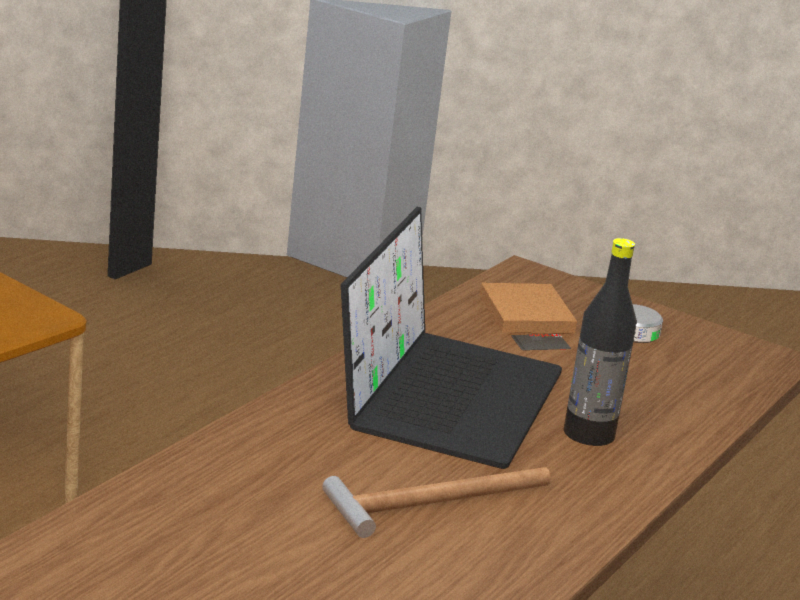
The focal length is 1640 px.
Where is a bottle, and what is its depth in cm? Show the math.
Pixel: (603, 355)
Edges: (588, 444), (624, 239)
Size in pixels = √((624 − 588)² + (444 − 239)²) = 208 px
Real size ≈ 30.7 cm
Distance from the camera = focal length × real size / size in pixels = 1640 × 30.7 / 208 = 242.1 cm
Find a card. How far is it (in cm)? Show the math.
Pixel: (540, 342)
Edges: (516, 342), (566, 342)
Size in pixels = 566 − 516 = 50 px
Real size ≈ 8.4 cm
Distance from the camera = focal length × real size / size in pixels = 1640 × 8.4 / 50 = 275.5 cm
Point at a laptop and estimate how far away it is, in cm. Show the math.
Pixel: (428, 369)
Edges: (349, 276), (511, 460)
Size in pixels = √((511 − 349)² + (460 − 276)²) = 245 px
Real size ≈ 34.1 cm
Distance from the camera = focal length × real size / size in pixels = 1640 × 34.1 / 245 = 228.3 cm
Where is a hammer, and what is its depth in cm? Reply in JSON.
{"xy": [424, 494], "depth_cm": 214.2}
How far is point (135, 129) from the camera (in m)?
4.62
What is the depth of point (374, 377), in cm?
238.6
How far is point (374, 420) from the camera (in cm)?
232.8
